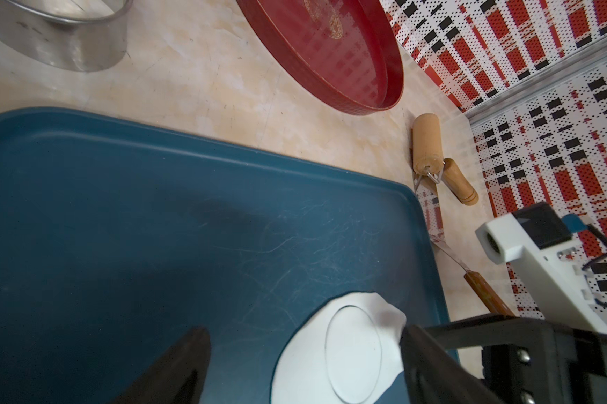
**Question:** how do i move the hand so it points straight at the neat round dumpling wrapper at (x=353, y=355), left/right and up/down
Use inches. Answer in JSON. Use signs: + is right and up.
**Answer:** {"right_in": 1.6, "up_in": -3.7}

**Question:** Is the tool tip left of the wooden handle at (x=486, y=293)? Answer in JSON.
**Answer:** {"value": true}

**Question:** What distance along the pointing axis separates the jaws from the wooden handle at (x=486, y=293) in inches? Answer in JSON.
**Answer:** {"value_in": 5.4}

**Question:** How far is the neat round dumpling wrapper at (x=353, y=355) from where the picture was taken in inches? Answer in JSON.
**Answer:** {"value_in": 7.3}

